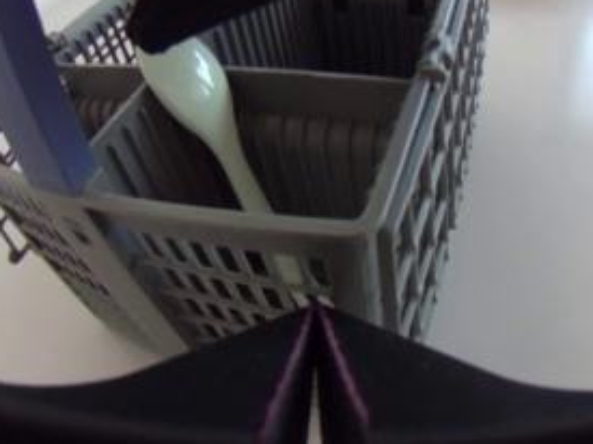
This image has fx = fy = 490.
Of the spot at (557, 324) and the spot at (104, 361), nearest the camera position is the spot at (557, 324).
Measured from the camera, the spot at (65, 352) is 21.5 centimeters away.
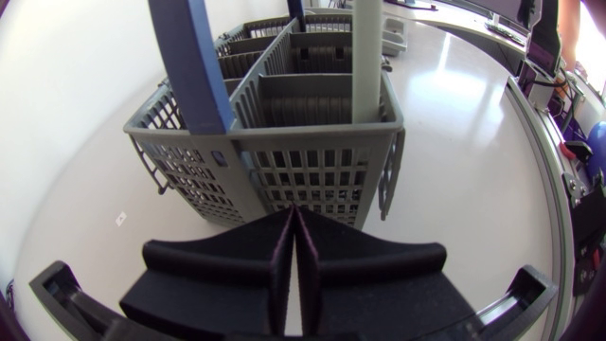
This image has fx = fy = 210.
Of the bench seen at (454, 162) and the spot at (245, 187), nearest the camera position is the spot at (245, 187).
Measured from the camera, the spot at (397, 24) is 51.3 centimeters away.
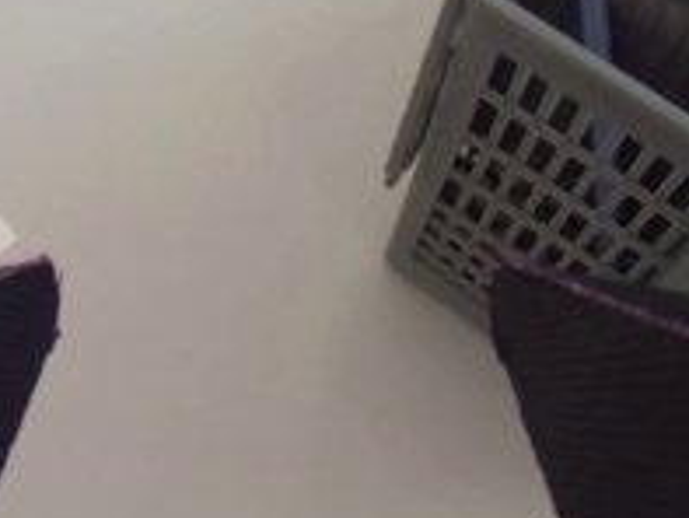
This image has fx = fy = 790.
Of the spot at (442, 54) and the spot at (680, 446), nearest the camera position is the spot at (680, 446).
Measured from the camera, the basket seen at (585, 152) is 14.8 centimeters away.
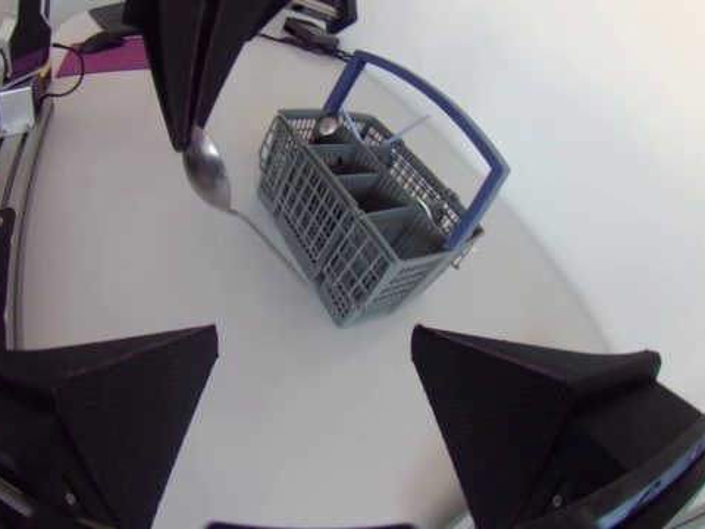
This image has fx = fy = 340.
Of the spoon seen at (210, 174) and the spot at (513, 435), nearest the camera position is the spot at (513, 435).
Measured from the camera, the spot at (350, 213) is 27.2 centimeters away.
